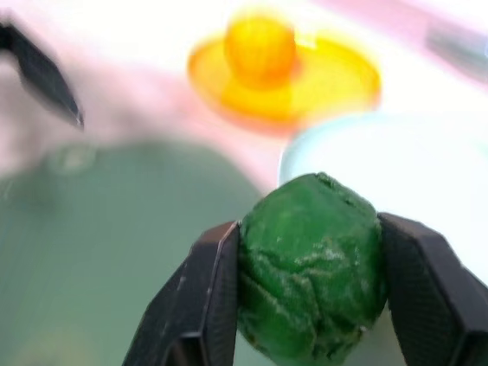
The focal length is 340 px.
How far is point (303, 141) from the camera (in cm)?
26.9
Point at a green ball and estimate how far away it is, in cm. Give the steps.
Location: (312, 285)
Edge pixels: (239, 274), (383, 274)
Apparent size = 383 - 239 = 144 px
Actual size ≈ 3.5 cm
Depth = focal length · actual size / apparent size = 340 · 3.5 / 144 = 8.3 cm
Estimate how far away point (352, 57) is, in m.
0.390
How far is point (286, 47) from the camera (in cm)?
33.3
